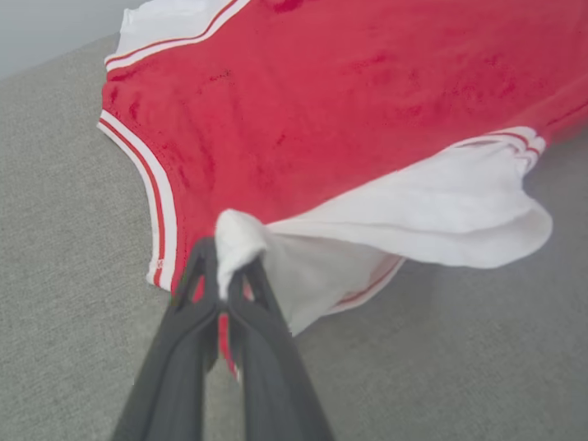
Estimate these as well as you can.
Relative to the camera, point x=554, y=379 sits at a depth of 20.5 centimetres.
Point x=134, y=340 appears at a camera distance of 20.5 centimetres.
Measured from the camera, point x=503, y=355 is 21.0 centimetres away.
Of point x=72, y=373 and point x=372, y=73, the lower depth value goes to point x=72, y=373.
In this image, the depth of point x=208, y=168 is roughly 26.2 centimetres.
